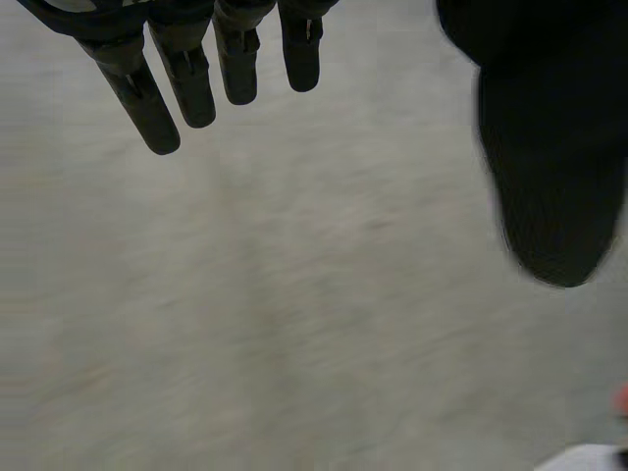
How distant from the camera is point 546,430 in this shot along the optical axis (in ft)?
2.708

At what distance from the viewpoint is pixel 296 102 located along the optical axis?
850 millimetres

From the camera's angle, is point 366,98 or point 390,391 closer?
point 390,391

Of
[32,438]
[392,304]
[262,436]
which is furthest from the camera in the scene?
[392,304]

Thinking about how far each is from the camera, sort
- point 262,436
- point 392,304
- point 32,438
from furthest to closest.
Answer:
point 392,304
point 262,436
point 32,438

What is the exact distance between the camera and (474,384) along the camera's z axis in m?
0.796

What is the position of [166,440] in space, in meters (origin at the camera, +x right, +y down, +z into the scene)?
(-0.223, 0.303, 0.574)

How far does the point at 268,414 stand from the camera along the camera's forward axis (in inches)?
25.08

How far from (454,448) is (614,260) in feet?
2.471

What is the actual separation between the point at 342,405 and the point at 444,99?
0.813 meters

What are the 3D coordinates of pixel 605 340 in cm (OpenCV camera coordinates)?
(74.1, 25.8, 97.2)

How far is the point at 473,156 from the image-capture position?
39.57 inches

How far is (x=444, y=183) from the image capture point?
93.7cm

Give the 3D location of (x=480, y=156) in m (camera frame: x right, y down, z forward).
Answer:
(0.437, -0.218, 1.014)

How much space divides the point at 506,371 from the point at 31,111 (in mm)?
1048

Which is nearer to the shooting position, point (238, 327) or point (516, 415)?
point (238, 327)

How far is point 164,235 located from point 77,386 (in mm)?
261

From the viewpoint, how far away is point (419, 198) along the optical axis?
2.935ft

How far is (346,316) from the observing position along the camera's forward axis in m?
0.741

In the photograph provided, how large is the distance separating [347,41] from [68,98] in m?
0.646

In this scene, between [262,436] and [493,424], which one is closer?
[262,436]

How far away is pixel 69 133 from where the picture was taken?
0.658 m

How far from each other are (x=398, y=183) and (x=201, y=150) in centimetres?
43.8
